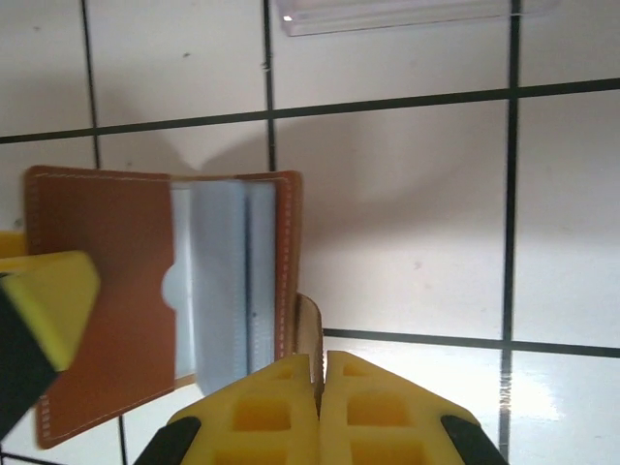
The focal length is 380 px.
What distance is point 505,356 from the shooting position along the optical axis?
0.157 metres

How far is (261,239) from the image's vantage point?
0.533 ft

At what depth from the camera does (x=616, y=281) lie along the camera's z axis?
14.3 cm

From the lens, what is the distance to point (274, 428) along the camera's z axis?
0.072 metres

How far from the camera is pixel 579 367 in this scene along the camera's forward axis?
14.9 centimetres

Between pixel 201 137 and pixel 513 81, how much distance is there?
0.136m

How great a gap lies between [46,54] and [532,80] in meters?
0.237

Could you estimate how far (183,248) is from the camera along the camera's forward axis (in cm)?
17.8

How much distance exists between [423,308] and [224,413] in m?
0.117

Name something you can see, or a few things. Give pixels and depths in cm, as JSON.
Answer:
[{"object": "pale grey-blue sleeves", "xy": [228, 281], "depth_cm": 16.7}]

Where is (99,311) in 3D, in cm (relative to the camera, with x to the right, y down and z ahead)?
(-8.2, 2.9, 14.7)

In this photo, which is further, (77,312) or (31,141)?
(31,141)

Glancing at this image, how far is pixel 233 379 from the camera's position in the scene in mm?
170

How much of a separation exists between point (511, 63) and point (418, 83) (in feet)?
0.113

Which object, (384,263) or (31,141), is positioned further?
(31,141)

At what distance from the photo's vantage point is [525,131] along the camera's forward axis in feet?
0.477

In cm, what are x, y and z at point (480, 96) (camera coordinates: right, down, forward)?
(6.7, -5.5, 14.8)

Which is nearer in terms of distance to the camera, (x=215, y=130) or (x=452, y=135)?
(x=452, y=135)
